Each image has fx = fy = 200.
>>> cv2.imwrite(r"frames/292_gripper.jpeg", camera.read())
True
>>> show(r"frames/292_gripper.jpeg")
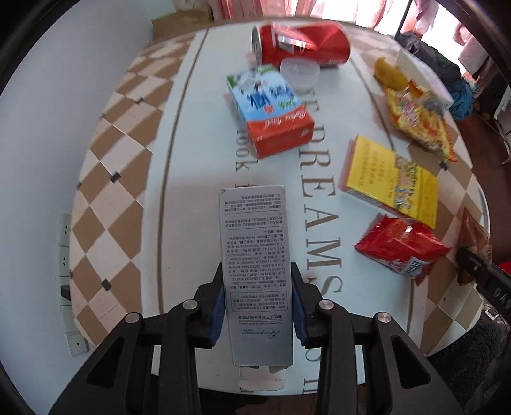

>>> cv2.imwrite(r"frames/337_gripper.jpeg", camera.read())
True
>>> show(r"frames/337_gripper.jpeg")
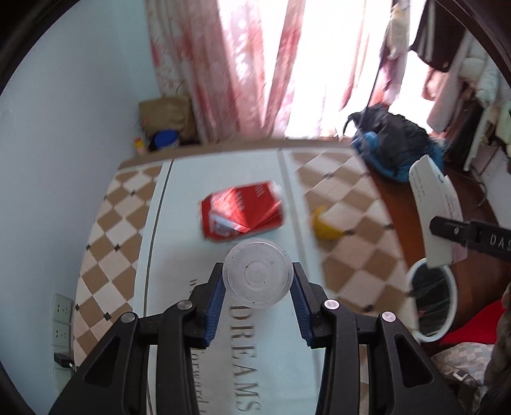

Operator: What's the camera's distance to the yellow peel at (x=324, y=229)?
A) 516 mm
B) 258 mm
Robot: B) 258 mm
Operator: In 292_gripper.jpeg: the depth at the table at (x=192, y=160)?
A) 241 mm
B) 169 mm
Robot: B) 169 mm
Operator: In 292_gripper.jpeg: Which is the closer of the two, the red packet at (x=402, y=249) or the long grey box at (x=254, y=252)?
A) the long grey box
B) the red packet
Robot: A) the long grey box
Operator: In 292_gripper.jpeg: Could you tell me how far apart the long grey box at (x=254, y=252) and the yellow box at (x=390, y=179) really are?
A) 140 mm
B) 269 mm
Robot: A) 140 mm
